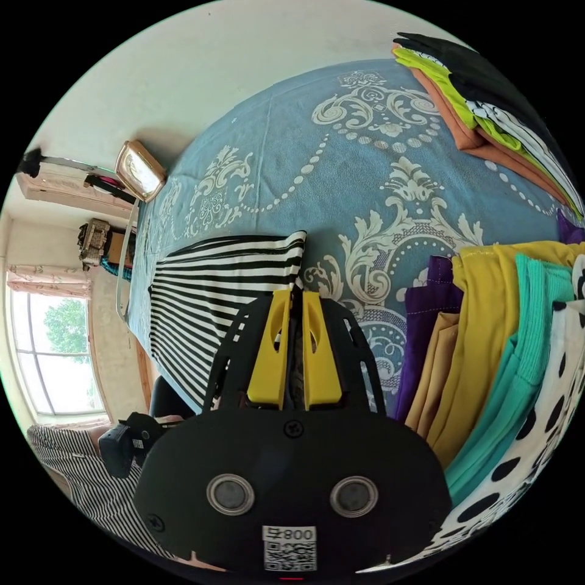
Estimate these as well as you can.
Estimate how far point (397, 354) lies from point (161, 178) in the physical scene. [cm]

Looks like 118 cm.

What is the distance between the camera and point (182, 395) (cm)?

Depth: 37 cm.

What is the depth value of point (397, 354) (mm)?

I'd say 154 mm.

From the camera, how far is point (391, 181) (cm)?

Its depth is about 16 cm.

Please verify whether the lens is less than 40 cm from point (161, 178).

no

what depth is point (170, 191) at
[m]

Roughly 0.57 m.

